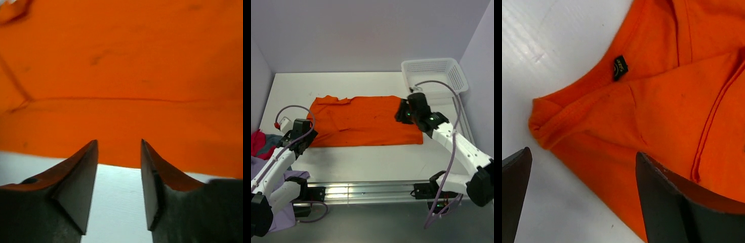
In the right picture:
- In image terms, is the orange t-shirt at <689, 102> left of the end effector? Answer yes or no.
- No.
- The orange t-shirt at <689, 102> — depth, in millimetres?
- 244 millimeters.
